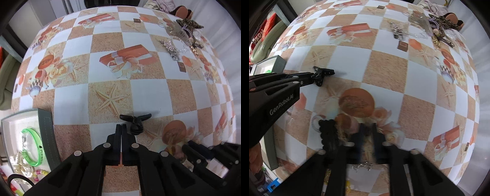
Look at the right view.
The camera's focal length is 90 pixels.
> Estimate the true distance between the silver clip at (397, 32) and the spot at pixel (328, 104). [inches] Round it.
8 inches
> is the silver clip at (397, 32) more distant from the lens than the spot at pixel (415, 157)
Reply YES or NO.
YES
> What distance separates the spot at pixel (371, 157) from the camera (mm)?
124 millimeters
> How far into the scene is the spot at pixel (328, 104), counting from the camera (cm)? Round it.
13 centimeters
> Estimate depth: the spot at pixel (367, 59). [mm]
141 millimeters
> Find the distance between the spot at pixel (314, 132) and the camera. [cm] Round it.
13 centimeters
